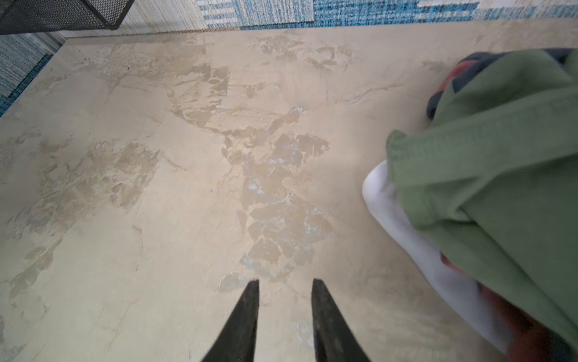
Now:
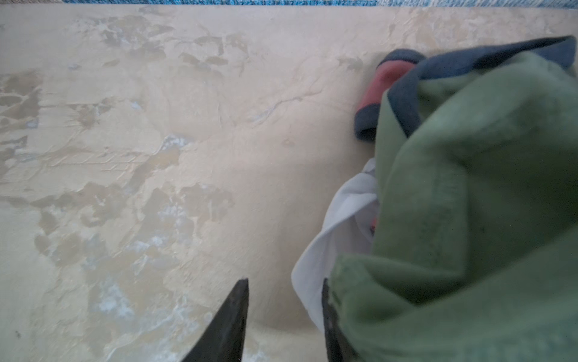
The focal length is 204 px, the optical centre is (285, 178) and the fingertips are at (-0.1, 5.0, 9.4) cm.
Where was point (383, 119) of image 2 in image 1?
[443, 98]
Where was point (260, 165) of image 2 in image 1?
[349, 128]
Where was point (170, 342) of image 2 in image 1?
[282, 213]
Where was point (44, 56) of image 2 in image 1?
[232, 59]
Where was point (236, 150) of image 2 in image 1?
[334, 118]
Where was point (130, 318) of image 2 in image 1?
[263, 196]
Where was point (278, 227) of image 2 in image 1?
[355, 166]
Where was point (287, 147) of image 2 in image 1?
[370, 119]
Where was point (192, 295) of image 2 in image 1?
[297, 192]
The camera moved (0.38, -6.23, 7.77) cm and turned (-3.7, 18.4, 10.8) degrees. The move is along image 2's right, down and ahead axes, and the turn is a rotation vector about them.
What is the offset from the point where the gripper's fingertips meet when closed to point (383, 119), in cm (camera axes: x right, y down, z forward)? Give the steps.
In image 1: (443, 98)
Lens distortion: small, but non-square pixels can throw off triangulation
Depth by eye ≈ 10.9 cm
Right of the camera ≈ 5.2 cm
Down from the camera ≈ -3.0 cm
Offset = (right, down, depth) − fingertips = (5.2, -3.0, 10.9) − (-0.1, 5.0, 9.4) = (5.3, -8.0, 1.5) cm
Between the fingers? no
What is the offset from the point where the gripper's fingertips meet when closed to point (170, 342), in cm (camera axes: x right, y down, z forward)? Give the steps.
In image 1: (282, 213)
Lens distortion: small
Without the rotation = (282, 213) rotated by (3.7, -18.4, -10.8) degrees = (220, 207)
Disparity in y = 207 − 342 = -135 px
Pixels from centre = 207 − 178 = 29 px
Depth = (focal length × move down − pixels from centre × move ahead) ÷ disparity = (204 × (-6.23) − 29 × 7.77) ÷ (-135) = (-1270.92 − 225.33) ÷ (-135) = -1496.25 ÷ (-135) = 11.1 cm
Right of the camera ≈ -6.3 cm
Down from the camera ≈ 8.4 cm
Offset = (right, down, depth) − fingertips = (-6.3, 8.4, 11.1) − (-0.1, 5.0, 9.4) = (-6.2, 3.4, 1.7) cm
Between the fingers? no
